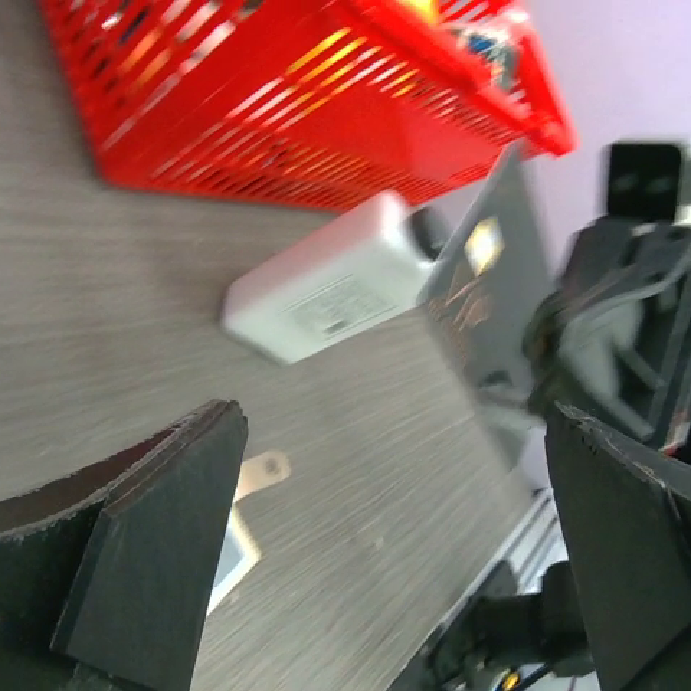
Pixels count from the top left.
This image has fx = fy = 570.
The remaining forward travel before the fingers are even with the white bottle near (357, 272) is 19.6 centimetres.
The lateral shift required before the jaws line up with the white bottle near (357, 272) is 2.7 centimetres to the left.
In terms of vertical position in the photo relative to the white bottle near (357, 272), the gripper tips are further down.
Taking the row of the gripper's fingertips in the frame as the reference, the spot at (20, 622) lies below it.
